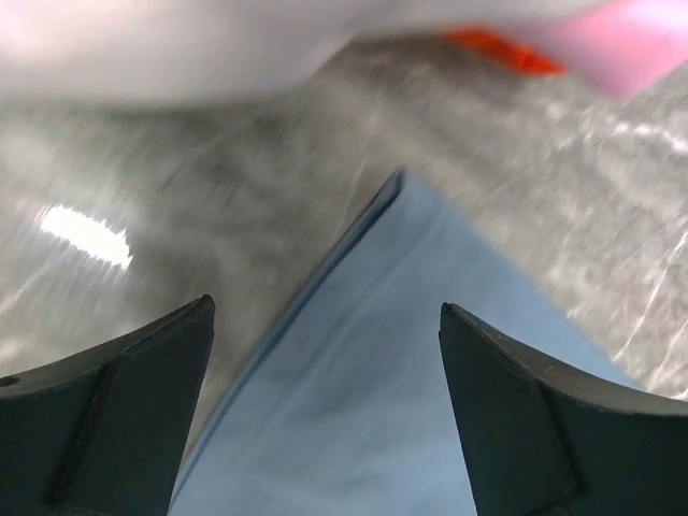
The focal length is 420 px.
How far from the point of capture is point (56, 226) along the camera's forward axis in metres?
0.135

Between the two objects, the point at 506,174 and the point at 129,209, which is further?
the point at 506,174

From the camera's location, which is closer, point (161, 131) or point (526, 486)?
point (526, 486)

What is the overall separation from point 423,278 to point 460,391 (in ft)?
0.198

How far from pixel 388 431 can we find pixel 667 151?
0.179m

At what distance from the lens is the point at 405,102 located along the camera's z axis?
150mm

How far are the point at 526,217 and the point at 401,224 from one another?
0.057 meters

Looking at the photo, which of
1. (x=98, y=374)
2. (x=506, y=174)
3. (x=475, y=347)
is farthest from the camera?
(x=506, y=174)

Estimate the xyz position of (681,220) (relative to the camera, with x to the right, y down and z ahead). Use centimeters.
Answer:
(16.4, -1.9, 20.2)

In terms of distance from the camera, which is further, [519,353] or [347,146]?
[347,146]

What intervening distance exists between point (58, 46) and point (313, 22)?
0.072 meters

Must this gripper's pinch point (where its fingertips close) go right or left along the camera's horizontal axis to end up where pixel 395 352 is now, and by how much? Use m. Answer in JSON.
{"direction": "right", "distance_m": 0.029}

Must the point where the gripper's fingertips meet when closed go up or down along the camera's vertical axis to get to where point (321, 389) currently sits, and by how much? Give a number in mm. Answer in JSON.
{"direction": "down", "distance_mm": 37}

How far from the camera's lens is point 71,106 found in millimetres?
125

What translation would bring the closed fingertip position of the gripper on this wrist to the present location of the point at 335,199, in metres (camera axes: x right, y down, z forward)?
(0.004, -0.040, 0.006)

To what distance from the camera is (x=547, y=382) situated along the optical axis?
0.258ft

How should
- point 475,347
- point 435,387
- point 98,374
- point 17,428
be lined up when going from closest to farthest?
point 17,428 < point 98,374 < point 475,347 < point 435,387

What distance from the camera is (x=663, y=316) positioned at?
220mm

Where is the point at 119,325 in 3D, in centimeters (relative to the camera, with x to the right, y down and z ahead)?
(-8.0, 2.3, 15.0)

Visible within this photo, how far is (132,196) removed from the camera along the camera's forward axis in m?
0.137

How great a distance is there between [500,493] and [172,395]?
0.086m

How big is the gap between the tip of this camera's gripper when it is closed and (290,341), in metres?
0.028

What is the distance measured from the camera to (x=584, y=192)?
182 mm

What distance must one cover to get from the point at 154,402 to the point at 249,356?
0.206 ft

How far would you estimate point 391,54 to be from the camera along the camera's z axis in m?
0.144

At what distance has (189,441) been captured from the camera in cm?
17.1

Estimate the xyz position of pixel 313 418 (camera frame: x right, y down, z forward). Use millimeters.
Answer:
(-13, 69, 183)
